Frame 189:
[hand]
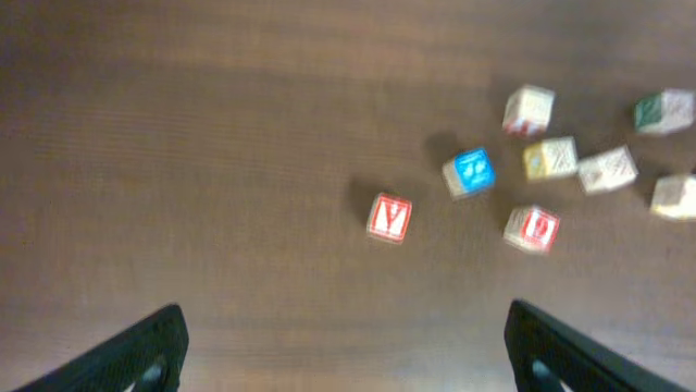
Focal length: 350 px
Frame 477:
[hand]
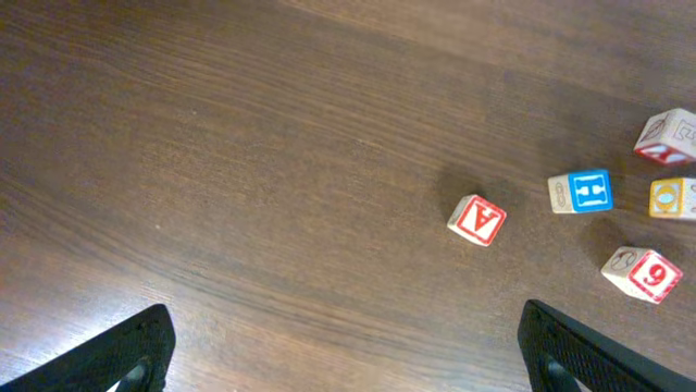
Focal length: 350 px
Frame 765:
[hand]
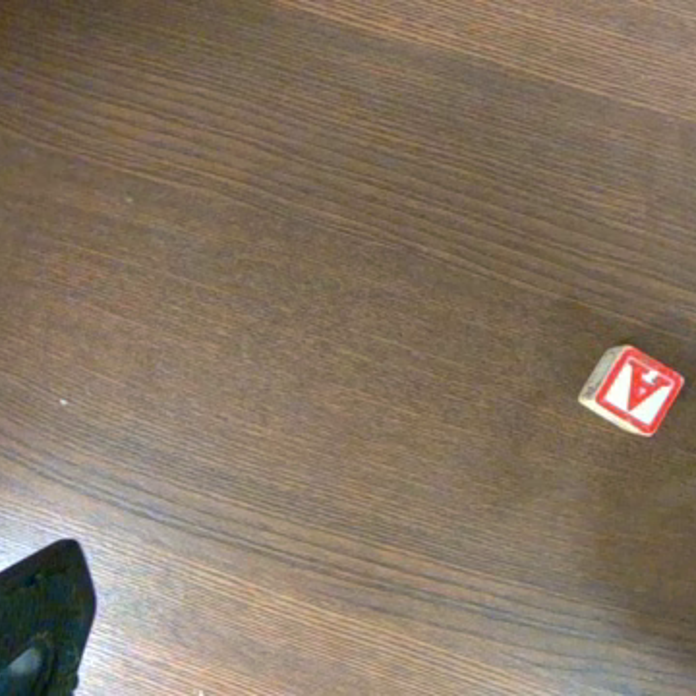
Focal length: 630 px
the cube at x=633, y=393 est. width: 0.036m
